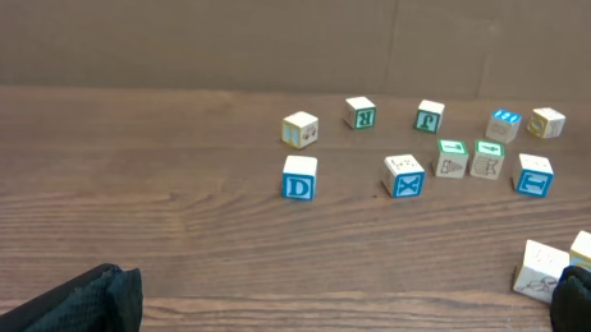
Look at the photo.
the tan-and-white letter cube at x=539, y=273 approach depth from the fingertips:
6.2 inches
